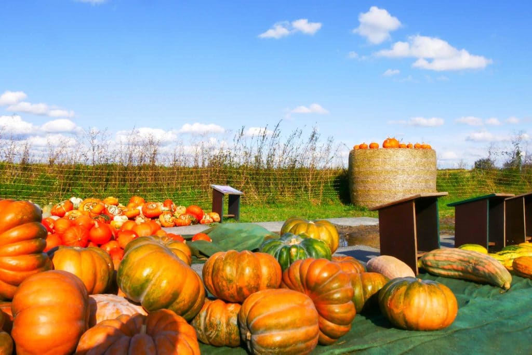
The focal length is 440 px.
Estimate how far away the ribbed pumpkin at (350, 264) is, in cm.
349.4
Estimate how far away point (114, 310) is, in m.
2.566
